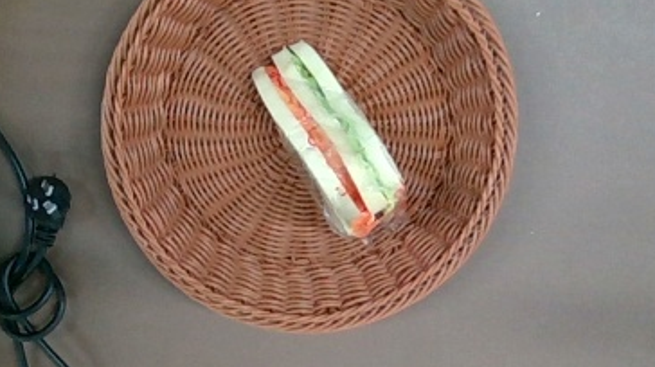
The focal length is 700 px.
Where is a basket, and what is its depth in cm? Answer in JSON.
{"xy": [182, 186], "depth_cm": 54.7}
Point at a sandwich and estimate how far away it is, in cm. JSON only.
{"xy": [326, 141], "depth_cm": 45.8}
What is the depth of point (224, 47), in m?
0.518
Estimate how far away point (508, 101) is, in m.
0.479
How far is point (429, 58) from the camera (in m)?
0.514
